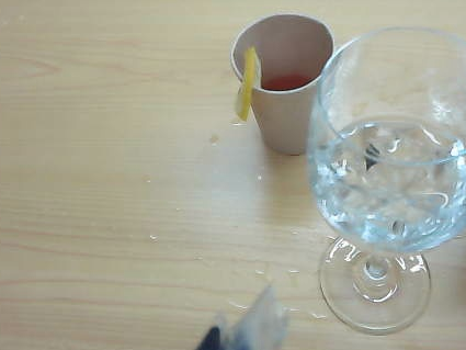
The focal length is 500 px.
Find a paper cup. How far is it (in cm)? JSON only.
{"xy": [286, 93], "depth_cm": 32.4}
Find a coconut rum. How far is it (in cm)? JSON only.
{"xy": [396, 185], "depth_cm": 19.9}
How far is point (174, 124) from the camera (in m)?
0.437
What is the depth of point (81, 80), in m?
0.479
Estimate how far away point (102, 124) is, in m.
0.446
